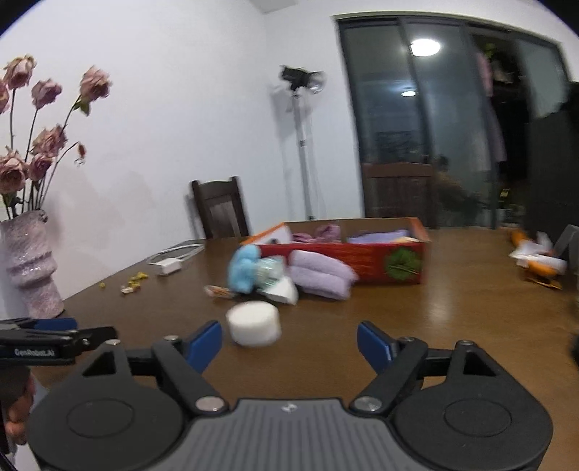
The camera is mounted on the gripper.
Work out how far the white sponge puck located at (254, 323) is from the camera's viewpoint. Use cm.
It's about 29.7 centimetres away.
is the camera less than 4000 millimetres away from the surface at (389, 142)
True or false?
true
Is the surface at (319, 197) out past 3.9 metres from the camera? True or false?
false
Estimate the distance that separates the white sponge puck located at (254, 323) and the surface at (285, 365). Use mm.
Around 61 millimetres, point to point.
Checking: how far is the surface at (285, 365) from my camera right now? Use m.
Close to 0.264 metres.
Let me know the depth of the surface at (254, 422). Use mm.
It's 47 millimetres away.
